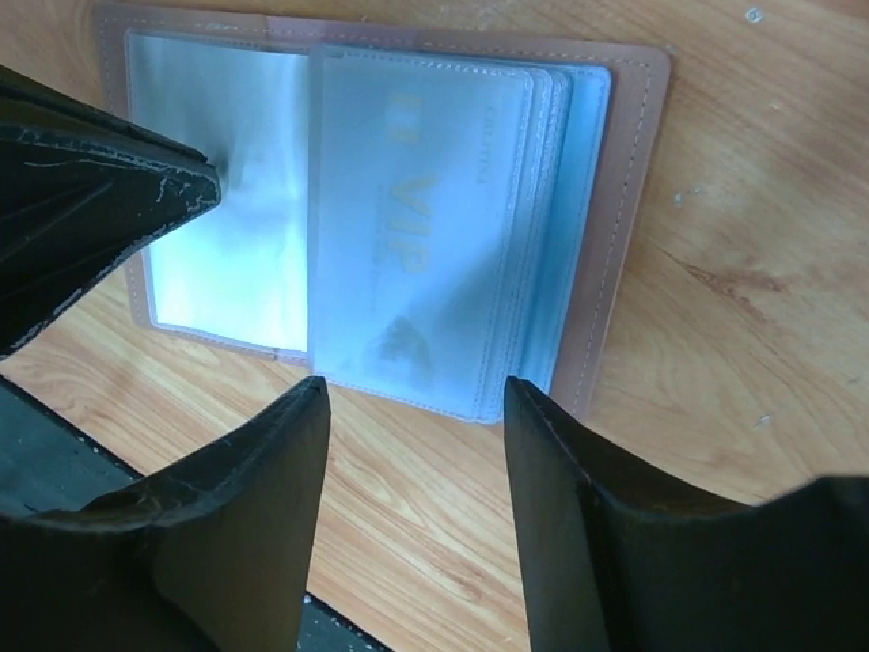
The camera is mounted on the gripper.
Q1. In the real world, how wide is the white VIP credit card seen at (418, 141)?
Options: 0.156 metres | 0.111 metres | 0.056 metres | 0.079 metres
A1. 0.056 metres

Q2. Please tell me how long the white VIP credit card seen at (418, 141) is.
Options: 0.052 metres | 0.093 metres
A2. 0.093 metres

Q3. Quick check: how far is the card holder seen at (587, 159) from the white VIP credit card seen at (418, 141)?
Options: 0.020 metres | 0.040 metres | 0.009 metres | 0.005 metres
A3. 0.040 metres

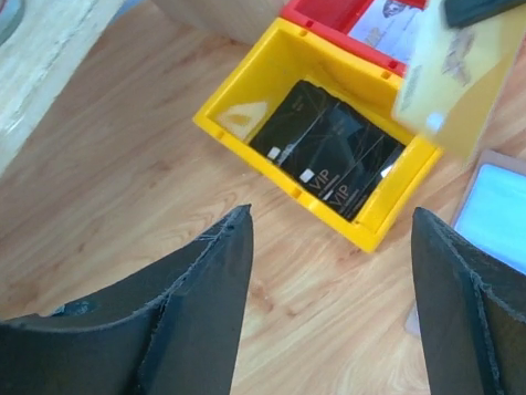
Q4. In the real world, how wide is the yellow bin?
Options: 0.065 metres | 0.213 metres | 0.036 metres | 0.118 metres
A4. 0.118 metres

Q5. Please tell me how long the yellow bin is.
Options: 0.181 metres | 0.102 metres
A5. 0.181 metres

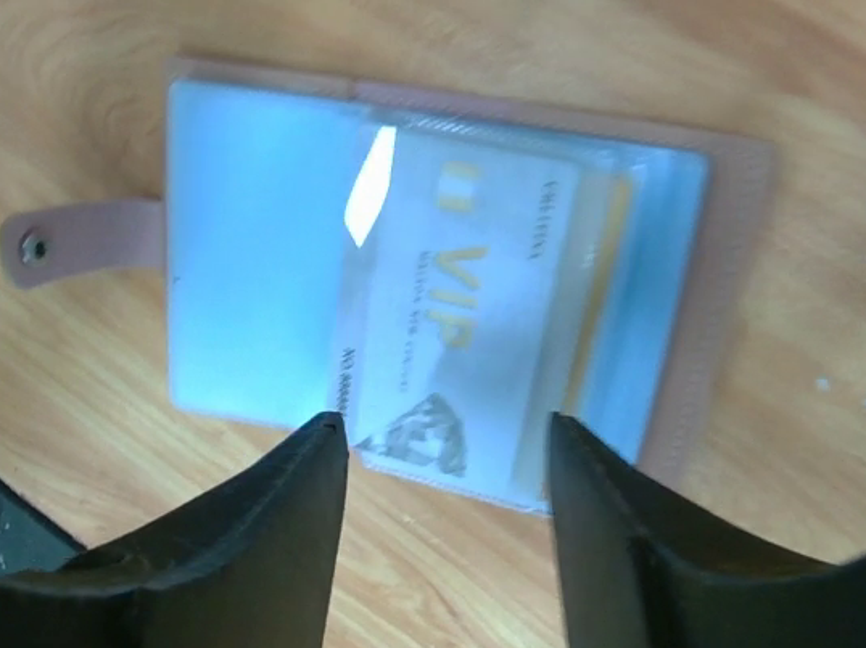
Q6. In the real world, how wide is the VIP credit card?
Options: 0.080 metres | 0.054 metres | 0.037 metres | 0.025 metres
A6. 0.054 metres

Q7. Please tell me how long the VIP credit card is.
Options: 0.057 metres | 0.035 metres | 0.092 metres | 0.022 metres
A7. 0.092 metres

